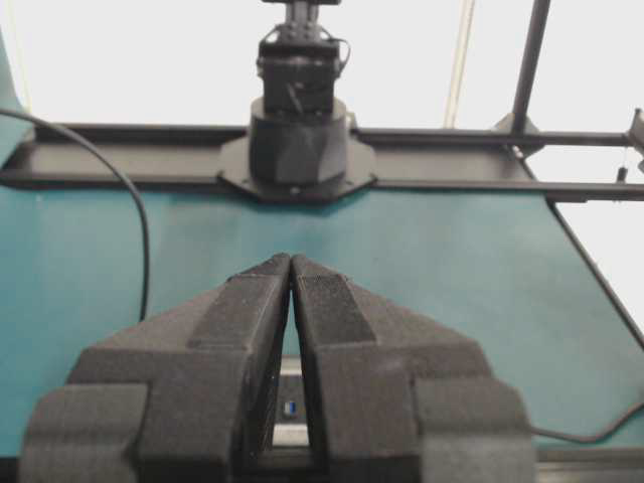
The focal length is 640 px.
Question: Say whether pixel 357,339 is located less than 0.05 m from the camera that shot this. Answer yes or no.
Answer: no

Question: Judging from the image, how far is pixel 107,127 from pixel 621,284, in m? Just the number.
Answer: 0.693

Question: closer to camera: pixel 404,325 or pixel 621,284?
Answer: pixel 404,325

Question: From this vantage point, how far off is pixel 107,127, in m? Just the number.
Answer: 0.911

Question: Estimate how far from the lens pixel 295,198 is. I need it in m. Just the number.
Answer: 0.743

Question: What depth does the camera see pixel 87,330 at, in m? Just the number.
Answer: 0.549

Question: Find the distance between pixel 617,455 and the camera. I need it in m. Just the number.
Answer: 0.458

